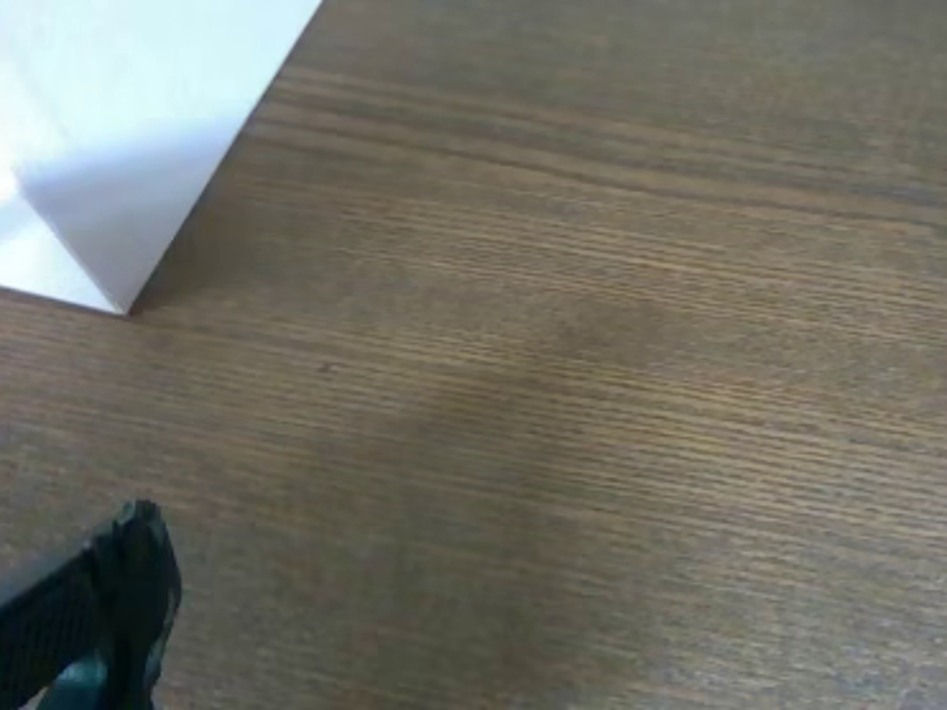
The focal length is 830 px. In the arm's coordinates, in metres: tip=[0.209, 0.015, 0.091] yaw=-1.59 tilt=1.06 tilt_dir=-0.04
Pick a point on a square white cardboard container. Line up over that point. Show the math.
Square white cardboard container: at (6, 118)
Spot straight below the gripper: (555, 692)
Error right in the image ~ -0.120 m
Error up in the image ~ 0.096 m
Image right, in the arm's axes = (cos(yaw), sin(yaw)) = (cos(-1.59), sin(-1.59)) = (-0.019, -1.000)
Image up, in the arm's axes = (-sin(yaw), cos(yaw)) = (1.000, -0.019)
Move = error right * image right + error up * image up = -0.120 * (-0.019, -1.000) + 0.096 * (1.000, -0.019) = (0.098, 0.118) m
New position = tip + move = (0.209, 0.015) + (0.098, 0.118) = (0.307, 0.133) m
Length of the move = sqrt(0.098**2 + 0.118**2) = 0.153 m
Lined up before the move (within 0.02 m)? 0.153 >= 0.02, so no
